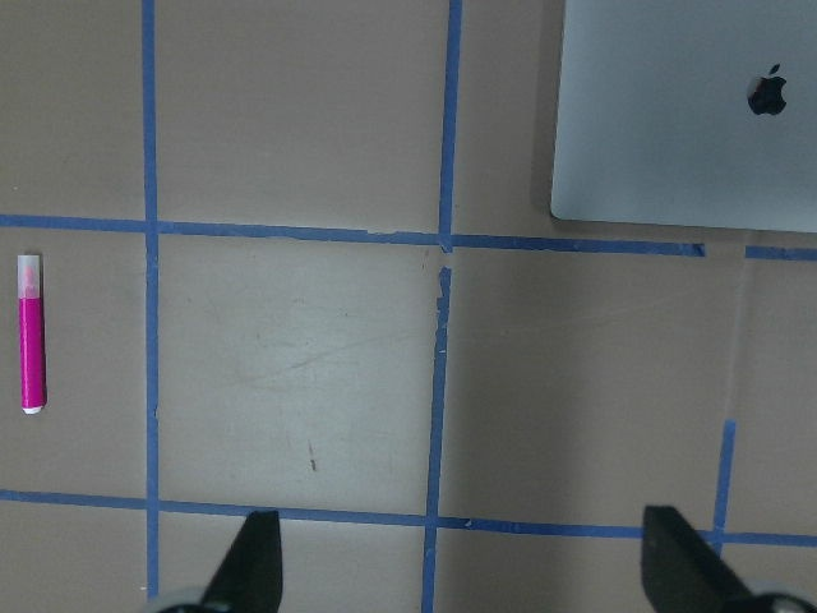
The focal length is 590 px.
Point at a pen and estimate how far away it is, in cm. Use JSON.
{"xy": [29, 293], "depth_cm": 48.9}
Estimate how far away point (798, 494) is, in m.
0.49
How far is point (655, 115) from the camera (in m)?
0.45
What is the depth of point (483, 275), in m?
0.48
